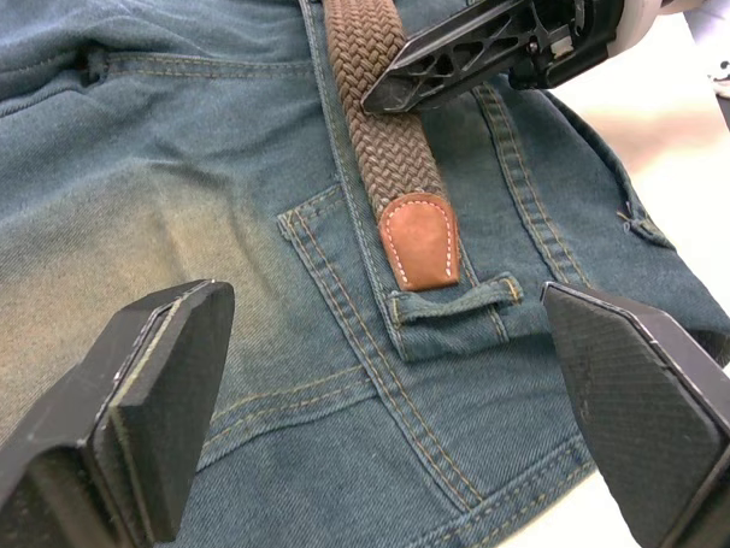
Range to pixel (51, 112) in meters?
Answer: 0.185 metres
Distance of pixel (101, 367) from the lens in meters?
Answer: 0.065 metres
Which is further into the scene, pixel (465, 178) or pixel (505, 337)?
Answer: Pixel (465, 178)
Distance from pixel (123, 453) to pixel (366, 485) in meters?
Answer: 0.089 metres
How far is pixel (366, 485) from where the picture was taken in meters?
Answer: 0.136 metres
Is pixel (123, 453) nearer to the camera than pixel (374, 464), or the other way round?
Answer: Pixel (123, 453)
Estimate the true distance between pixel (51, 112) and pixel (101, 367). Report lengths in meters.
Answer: 0.168 metres
